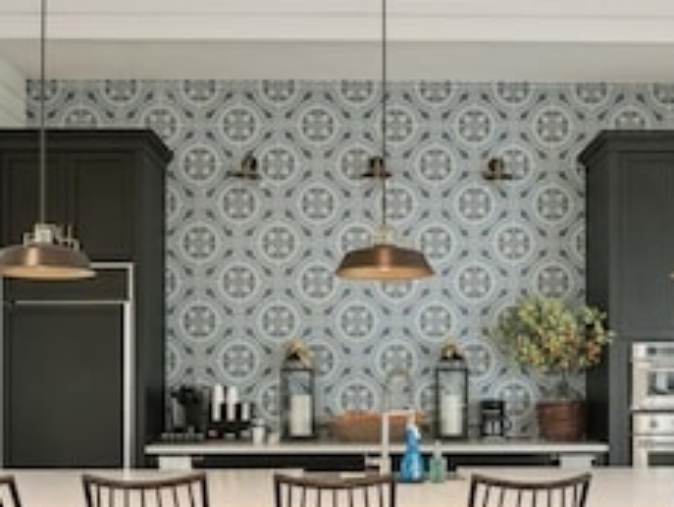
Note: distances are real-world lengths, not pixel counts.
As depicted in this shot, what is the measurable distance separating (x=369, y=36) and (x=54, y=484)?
3.19 m

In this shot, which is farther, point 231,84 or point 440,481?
point 231,84

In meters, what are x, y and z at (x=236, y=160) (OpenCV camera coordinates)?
(-0.63, -0.57, 6.72)

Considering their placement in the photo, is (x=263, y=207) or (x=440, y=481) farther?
(x=263, y=207)

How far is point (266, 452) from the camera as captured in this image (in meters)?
5.71

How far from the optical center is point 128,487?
3164mm

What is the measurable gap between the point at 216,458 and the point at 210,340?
983 millimetres

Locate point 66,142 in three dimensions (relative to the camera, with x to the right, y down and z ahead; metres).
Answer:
(-1.52, -0.60, 6.02)

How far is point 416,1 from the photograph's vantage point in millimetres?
6028

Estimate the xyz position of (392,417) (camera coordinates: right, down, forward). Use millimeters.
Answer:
(342, 994, 6175)

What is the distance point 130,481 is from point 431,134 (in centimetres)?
402

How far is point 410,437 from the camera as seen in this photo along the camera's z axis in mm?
4069

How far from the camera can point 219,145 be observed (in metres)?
6.73

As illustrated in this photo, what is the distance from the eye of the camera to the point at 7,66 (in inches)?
256

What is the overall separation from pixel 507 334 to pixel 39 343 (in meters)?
2.78

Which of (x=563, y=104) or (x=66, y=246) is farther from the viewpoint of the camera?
(x=563, y=104)

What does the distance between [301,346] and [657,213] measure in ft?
7.48

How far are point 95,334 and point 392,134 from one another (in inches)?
90.5

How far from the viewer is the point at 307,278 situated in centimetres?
660

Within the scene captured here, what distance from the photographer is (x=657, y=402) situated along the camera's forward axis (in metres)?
5.78

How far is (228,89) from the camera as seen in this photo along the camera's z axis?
678 cm
